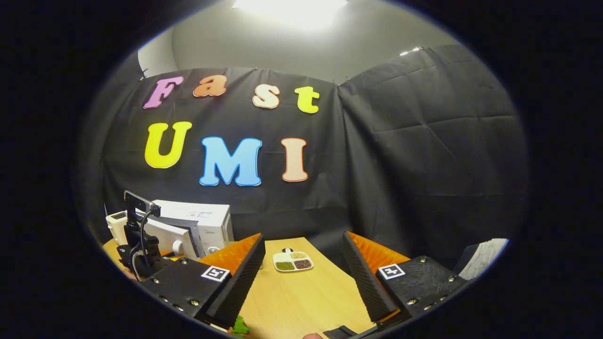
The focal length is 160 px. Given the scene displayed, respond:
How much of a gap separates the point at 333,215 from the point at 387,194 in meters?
0.387

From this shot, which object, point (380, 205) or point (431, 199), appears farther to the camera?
point (380, 205)

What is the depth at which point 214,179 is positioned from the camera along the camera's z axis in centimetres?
72.1

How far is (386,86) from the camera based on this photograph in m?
0.679

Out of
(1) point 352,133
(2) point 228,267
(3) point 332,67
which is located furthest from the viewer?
(3) point 332,67

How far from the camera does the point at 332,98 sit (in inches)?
42.39

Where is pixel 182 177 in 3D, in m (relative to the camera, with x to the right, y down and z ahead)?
(-0.664, 0.030, 0.638)

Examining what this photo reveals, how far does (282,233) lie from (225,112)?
2.966 ft

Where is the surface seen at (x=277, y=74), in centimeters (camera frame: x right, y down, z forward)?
(-19.9, -87.5, 93.8)

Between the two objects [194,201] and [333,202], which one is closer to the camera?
[194,201]

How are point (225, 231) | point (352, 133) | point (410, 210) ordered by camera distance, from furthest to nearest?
point (352, 133) → point (410, 210) → point (225, 231)

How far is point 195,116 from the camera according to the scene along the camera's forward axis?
681mm

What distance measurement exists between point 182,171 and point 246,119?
51.5cm

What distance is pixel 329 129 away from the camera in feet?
3.366

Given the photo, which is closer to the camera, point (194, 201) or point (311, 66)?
point (194, 201)

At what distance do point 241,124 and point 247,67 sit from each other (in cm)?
72.5

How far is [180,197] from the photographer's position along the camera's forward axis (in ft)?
2.038

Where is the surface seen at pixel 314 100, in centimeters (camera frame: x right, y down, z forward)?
(8.7, -61.5, 102.6)

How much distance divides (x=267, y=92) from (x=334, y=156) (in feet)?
2.249

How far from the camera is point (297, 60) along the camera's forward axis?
1117mm

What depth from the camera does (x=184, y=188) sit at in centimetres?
63.9

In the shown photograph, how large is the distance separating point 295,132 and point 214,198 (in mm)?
671

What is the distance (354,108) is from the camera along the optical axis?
0.934m
